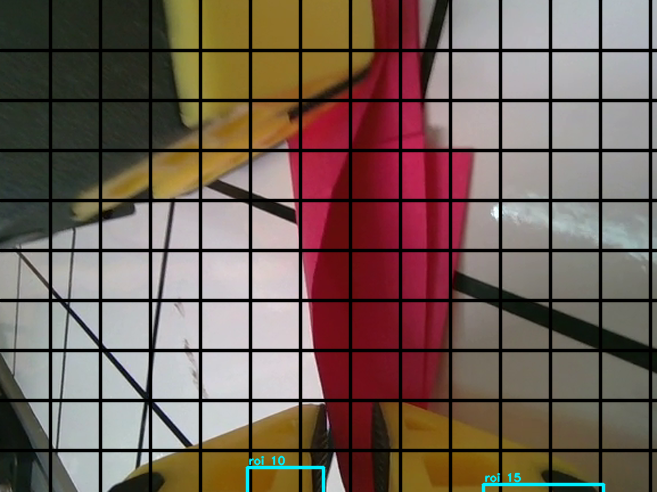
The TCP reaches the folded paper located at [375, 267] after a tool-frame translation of 6 millimetres to the right, 26 millimetres up and 22 millimetres forward.
